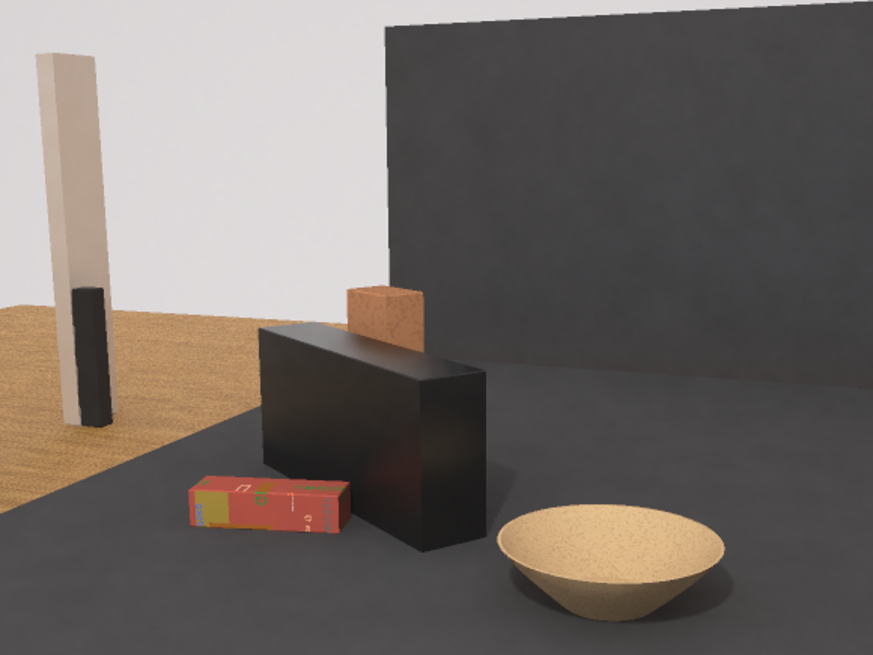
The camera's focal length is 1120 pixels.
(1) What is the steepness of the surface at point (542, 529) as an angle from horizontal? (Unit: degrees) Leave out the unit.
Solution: 48
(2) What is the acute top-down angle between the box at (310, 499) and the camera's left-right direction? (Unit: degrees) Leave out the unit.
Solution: 10
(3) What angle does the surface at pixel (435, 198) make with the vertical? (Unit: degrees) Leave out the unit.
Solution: 0
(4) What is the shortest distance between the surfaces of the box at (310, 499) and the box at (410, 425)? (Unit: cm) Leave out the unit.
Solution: 0.5
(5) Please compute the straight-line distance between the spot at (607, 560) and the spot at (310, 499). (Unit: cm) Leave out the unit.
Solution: 18.4
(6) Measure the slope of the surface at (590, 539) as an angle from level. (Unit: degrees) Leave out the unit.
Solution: 45
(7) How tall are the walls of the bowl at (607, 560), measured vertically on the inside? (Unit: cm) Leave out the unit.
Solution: 3.0
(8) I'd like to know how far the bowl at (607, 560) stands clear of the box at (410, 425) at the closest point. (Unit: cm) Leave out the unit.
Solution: 5.4
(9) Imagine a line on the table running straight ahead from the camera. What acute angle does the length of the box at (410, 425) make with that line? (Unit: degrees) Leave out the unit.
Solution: 33
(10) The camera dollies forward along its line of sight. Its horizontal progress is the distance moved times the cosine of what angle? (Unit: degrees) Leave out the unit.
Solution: 9
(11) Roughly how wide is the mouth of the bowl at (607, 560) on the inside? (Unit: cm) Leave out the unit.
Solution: 11.0
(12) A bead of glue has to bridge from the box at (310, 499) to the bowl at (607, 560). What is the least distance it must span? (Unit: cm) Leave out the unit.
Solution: 12.3
